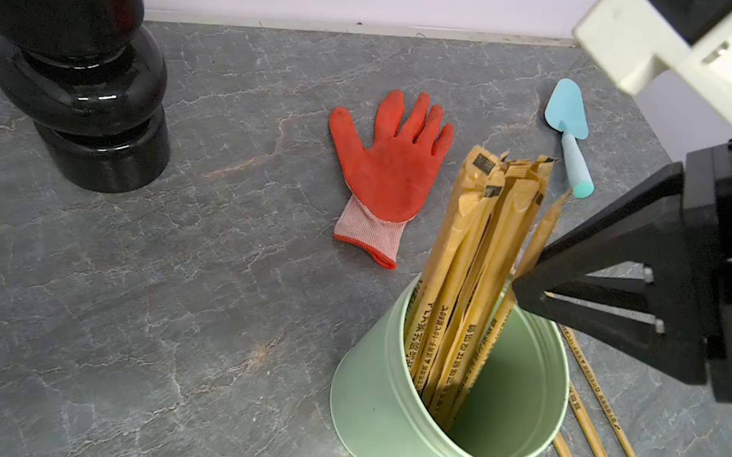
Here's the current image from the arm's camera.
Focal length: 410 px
(1) Kindly provide the distance between pixel 443,369 and the vase seen at 82,95.
A. 538 millimeters
B. 1018 millimeters
C. 1926 millimeters
D. 284 millimeters
Solution: D
(2) How far does pixel 138,125 lie from the point of view of this shot?
A. 522 millimeters
B. 325 millimeters
C. 202 millimeters
Solution: B
(3) Would you say the straws seen at 471,264 or the table seen at 39,290 is farther from the camera?
A. the table
B. the straws
Solution: A
(4) Compute the depth of pixel 641,6 in camera coordinates.
A. 74 millimeters
B. 122 millimeters
Solution: B
(5) in the picture how much farther away pixel 339,141 is than pixel 715,357
A. 315 millimeters
B. 561 millimeters
Solution: A
(6) From this vantage point, how far off is the vase seen at 82,95?
A. 282 millimeters
B. 132 millimeters
Solution: A
